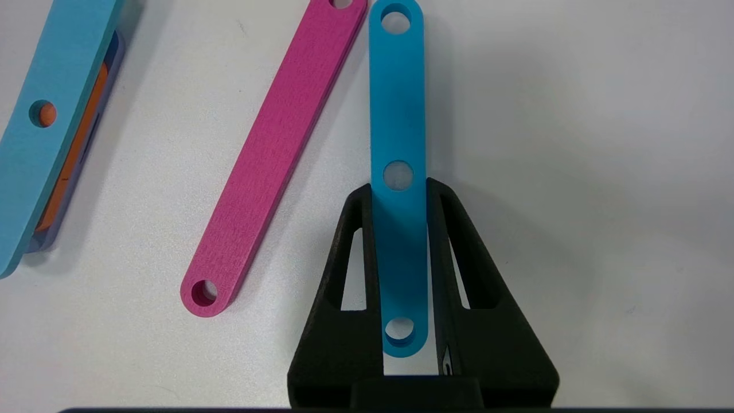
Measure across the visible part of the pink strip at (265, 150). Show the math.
True size ~ 1.9 cm
Endpoints: (245, 141), (295, 164)
Size in pixels = sqrt((295 - 245)**2 + (164 - 141)**2) = 55 px
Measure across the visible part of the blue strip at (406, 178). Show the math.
True size ~ 1.8 cm
Endpoints: (372, 179), (425, 178)
Size in pixels = sqrt((425 - 372)**2 + (179 - 178)**2) = 53 px
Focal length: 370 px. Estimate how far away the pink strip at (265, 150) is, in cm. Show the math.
Distance = focal length * true size / size in pixels = 370 * 1.9 / 55 = 12.8 cm
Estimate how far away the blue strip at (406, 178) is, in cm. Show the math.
Distance = focal length * true size / size in pixels = 370 * 1.8 / 53 = 12.6 cm
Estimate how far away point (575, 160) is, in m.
0.132
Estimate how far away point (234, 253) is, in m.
0.128
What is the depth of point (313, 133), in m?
0.134
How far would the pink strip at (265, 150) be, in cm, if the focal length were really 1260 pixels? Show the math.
Distance = focal length * true size / size in pixels = 1260 * 1.9 / 55 = 43.5 cm
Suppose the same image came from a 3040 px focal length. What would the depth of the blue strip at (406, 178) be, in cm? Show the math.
Distance = focal length * true size / size in pixels = 3040 * 1.8 / 53 = 103.2 cm
